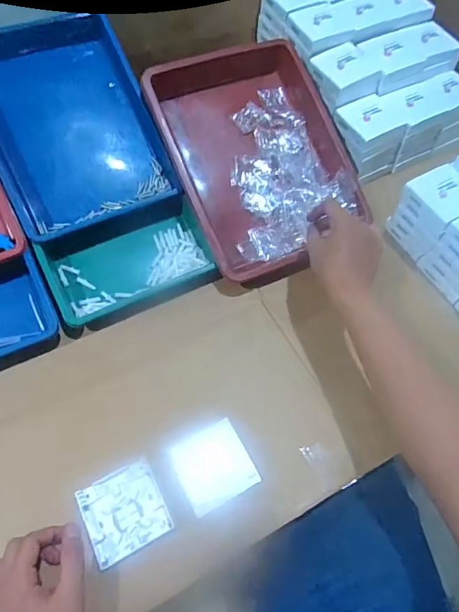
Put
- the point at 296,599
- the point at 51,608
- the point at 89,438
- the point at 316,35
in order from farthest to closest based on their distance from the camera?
the point at 316,35
the point at 89,438
the point at 296,599
the point at 51,608

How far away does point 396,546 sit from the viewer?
46.1cm

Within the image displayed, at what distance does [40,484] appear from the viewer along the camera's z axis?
0.528 metres

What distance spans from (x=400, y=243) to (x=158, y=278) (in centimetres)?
39.5

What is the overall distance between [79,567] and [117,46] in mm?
689

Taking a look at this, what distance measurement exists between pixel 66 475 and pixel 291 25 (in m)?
0.774

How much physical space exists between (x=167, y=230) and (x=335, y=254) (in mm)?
274

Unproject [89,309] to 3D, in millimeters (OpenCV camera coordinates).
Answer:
(-199, 4, 590)

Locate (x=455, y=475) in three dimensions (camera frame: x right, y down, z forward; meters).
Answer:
(0.217, 0.163, 0.398)

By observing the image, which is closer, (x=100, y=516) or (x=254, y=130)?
(x=100, y=516)

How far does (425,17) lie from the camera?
709mm

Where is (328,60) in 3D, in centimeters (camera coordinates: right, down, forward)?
(16.1, -39.9, 67.6)

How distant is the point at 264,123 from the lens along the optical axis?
2.245ft

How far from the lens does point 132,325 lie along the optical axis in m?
0.613

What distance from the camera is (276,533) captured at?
48.0cm

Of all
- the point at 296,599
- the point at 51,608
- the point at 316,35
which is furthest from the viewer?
the point at 316,35

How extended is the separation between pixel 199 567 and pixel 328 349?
1.059 ft

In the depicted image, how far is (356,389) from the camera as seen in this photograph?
0.571 m

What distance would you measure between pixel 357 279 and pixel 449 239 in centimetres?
19.4

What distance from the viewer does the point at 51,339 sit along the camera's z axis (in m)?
0.576

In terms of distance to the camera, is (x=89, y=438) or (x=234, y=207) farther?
(x=234, y=207)

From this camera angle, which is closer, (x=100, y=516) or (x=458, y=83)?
(x=100, y=516)

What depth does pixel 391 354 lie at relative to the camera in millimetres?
462
